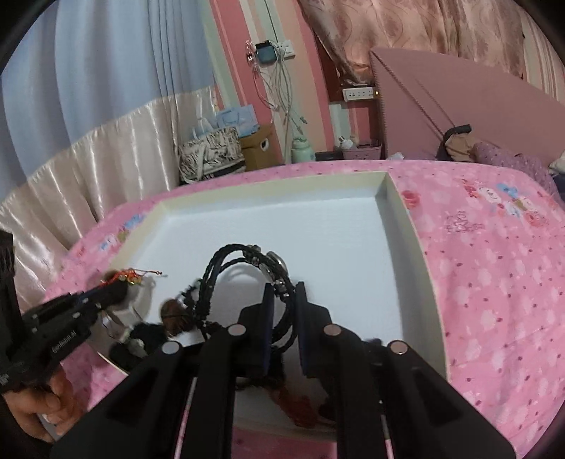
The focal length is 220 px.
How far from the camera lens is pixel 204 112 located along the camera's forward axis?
0.99 metres

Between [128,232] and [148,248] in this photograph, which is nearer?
[148,248]

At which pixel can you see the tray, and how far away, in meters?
[399, 226], 0.181 meters

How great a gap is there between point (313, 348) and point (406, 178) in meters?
0.26

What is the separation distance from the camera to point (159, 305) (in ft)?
0.62

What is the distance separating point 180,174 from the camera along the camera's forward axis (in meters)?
0.72

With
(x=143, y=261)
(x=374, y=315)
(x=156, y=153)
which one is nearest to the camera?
(x=374, y=315)

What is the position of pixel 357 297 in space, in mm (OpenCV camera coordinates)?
(57, 50, 154)

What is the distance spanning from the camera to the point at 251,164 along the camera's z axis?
34.94 inches

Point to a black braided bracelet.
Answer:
(226, 261)

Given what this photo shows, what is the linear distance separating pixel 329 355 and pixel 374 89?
3.528 ft

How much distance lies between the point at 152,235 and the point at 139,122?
0.48 metres

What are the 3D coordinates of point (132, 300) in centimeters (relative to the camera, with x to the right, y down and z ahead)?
(-14.5, 6.6, 16.5)

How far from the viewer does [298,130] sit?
1.02 meters

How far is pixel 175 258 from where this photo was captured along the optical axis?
0.24 m

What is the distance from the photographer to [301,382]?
0.373ft

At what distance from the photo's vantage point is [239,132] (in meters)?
0.86

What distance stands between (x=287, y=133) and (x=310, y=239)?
97.6 centimetres
